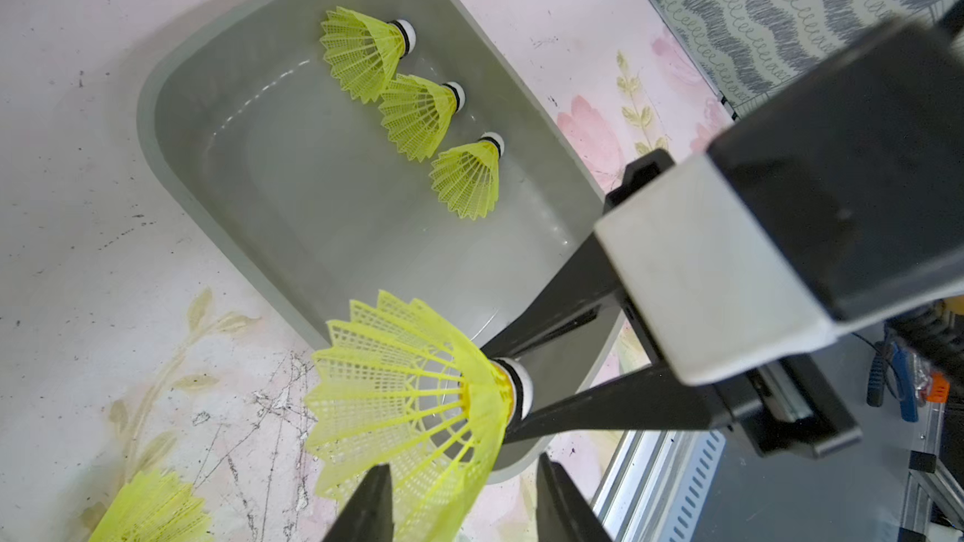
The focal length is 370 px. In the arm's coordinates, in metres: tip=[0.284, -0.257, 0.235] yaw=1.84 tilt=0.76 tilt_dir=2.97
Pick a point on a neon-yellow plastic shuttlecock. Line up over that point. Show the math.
Neon-yellow plastic shuttlecock: pixel (364, 42)
Going straight down, the gripper lands at: (360, 399)
Gap right in the picture ~ -0.016 m
Gap up in the picture ~ 0.268 m
Picture right, in the arm's axes = (cos(yaw), sin(yaw)) = (cos(1.84), sin(1.84)) = (-0.266, 0.964)
Picture up, in the arm's axes = (-sin(yaw), cos(yaw)) = (-0.964, -0.266)
Move = gap right * picture right + gap up * picture up = -0.016 * (-0.266, 0.964) + 0.268 * (-0.964, -0.266) = (-0.254, -0.087) m
Target = tip + move = (0.284, -0.257) + (-0.254, -0.087) = (0.030, -0.344) m
Length of the move = sqrt((-0.254)**2 + (-0.087)**2) = 0.268 m
Lined up to begin with (within 0.02 m)? 0.268 >= 0.02, so no
